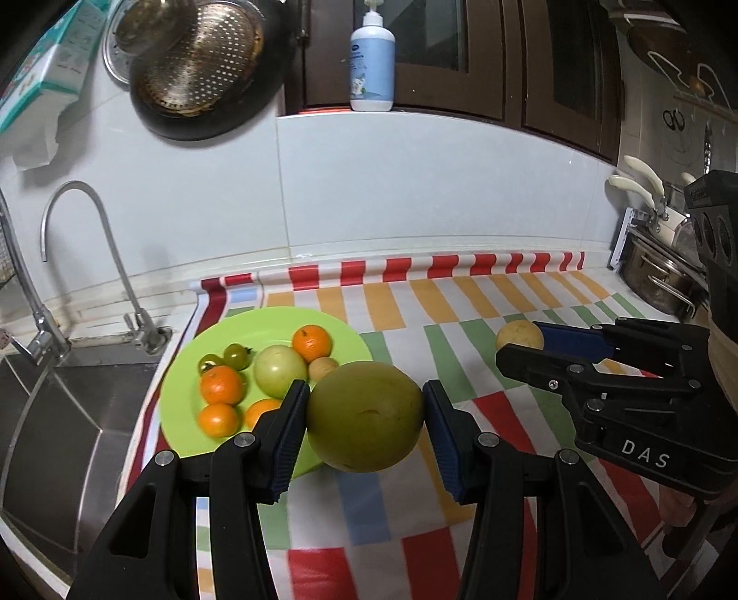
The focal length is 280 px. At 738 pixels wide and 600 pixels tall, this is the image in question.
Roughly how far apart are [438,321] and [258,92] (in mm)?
364

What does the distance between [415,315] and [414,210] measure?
0.516 ft

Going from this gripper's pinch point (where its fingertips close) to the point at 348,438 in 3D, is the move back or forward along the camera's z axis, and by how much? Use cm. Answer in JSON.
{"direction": "back", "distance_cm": 3.4}

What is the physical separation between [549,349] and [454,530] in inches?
5.67

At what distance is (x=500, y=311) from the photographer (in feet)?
1.205

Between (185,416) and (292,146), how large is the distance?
0.335 metres

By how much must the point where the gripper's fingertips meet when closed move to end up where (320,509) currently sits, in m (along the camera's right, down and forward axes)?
(-0.033, 0.109, 0.040)

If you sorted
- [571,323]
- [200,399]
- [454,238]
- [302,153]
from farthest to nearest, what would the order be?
1. [454,238]
2. [571,323]
3. [302,153]
4. [200,399]

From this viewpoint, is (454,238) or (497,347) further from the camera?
(454,238)

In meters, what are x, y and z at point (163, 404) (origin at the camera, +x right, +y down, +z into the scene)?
(-0.199, 0.090, 0.218)

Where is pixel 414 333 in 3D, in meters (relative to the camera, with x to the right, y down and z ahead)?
(0.059, 0.024, 0.334)

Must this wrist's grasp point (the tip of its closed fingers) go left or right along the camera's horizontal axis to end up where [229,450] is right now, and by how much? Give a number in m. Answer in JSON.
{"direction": "left", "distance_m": 0.041}

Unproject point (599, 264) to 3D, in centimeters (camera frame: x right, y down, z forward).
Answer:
(56.0, -11.9, 50.1)

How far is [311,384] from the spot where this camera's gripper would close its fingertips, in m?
0.141

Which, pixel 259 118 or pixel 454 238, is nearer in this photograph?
pixel 259 118

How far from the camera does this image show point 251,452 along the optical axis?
0.072 m

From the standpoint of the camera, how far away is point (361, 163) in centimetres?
34.0

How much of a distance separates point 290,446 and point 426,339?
0.259 metres

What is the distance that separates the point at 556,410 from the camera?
0.755 feet

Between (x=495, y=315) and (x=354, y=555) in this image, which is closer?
(x=354, y=555)

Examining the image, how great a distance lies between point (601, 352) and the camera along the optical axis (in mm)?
122

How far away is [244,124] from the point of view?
10.92 inches

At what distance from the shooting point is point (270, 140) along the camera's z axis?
0.299 m

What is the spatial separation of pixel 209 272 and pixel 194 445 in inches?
10.86

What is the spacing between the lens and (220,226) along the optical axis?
0.354 meters

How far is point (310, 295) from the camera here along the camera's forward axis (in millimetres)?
403

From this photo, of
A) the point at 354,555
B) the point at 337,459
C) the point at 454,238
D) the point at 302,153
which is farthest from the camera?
the point at 454,238
